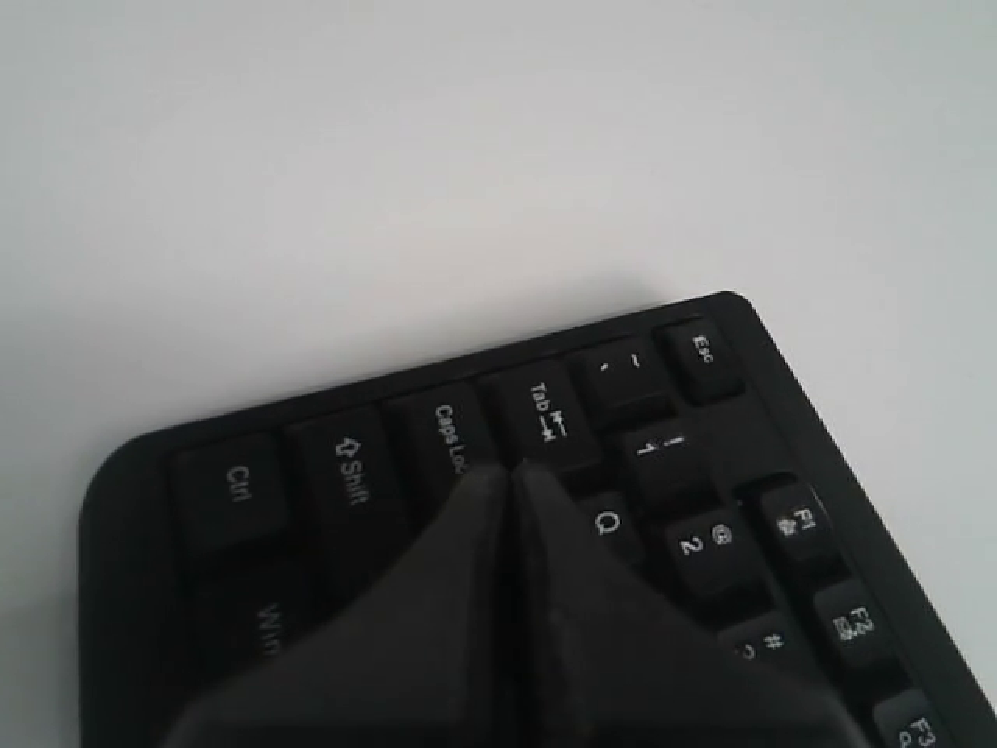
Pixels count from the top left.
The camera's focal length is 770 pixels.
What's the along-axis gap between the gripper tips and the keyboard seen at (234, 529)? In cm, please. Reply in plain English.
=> The approach depth from the fingertips to the keyboard is about 0.8 centimeters.
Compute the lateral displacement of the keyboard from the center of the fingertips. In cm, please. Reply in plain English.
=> Lining my fingers up with the keyboard takes a sideways move of 4.5 centimeters left.
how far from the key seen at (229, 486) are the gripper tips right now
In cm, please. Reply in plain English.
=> Straight-line range from the fingertips to the key seen at (229, 486): 4.9 centimeters.
